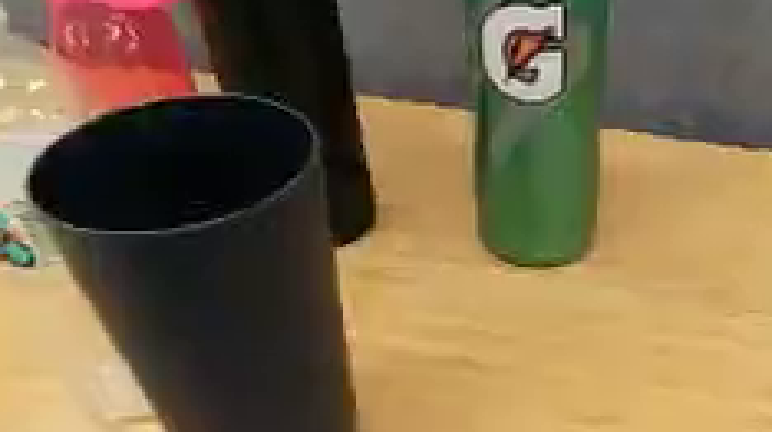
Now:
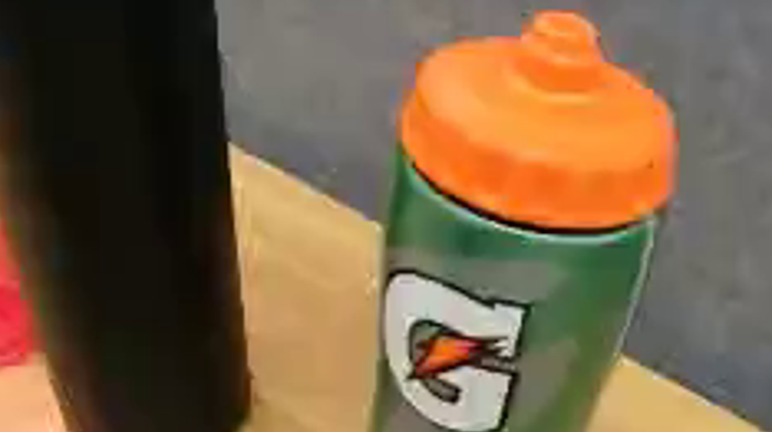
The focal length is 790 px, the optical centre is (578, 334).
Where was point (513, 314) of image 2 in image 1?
[556, 9]
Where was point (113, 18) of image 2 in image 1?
out of view
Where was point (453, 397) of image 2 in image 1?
[534, 78]
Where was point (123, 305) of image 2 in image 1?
[309, 120]
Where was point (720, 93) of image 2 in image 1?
out of view
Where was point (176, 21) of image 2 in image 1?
out of view
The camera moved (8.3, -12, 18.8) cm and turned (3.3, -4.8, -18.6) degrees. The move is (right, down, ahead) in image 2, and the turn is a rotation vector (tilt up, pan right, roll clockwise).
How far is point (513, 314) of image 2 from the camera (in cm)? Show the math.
In image 1: (556, 9)
Lens distortion: small
Without the rotation = (556, 9) rotated by (-3.3, 4.8, 18.6) degrees = (717, 79)
Parallax in y = 79 − 314 = -235 px
Pixels from centre = 79 − 334 = -255 px
Depth = (focal length × move down − pixels from centre × move ahead) / parallax = (790 × (-12) − (-255) × 18.8) / (-235) = (-9480 − (-4794)) / (-235) = -4686 / (-235) = 19.9 cm
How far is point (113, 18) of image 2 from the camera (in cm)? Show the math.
In image 1: out of view, so can't triangulate
Estimated depth ≈ 21.2 cm
